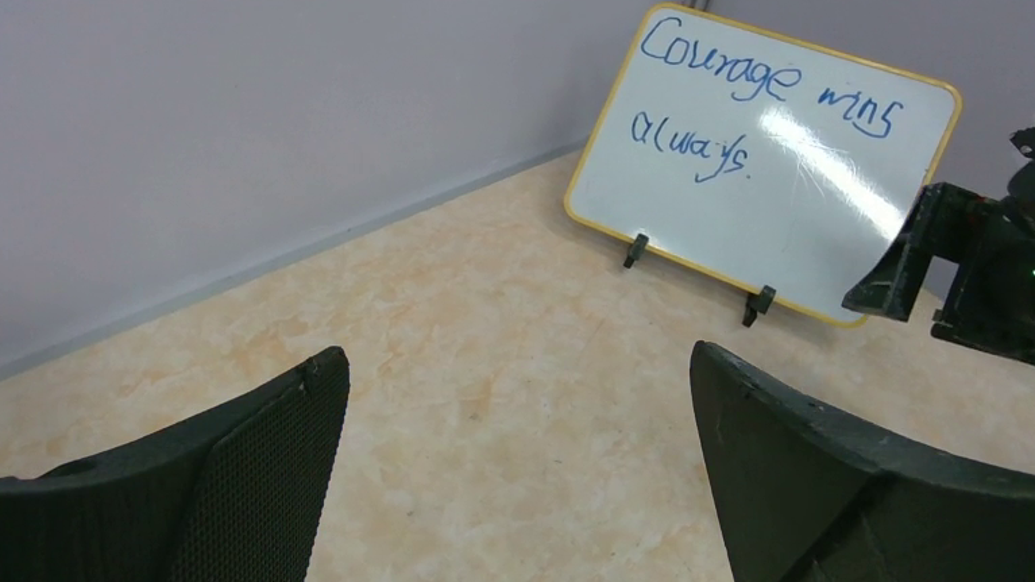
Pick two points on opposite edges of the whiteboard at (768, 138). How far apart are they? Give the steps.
True size ≈ 27.7 cm
Edges: (713, 276), (806, 43)
Size in the image = √((806 − 713)² + (276 − 43)²) = 251 px
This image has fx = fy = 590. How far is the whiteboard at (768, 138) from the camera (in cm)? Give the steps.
Distance = focal length × true size ÷ size in the image = 590 × 27.7 ÷ 251 = 65.1 cm
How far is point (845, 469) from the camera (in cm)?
7.7
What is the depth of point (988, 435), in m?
0.568
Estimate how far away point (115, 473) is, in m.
0.070
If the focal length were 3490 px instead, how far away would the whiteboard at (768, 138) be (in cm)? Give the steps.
Distance = focal length × true size ÷ size in the image = 3490 × 27.7 ÷ 251 = 385.2 cm
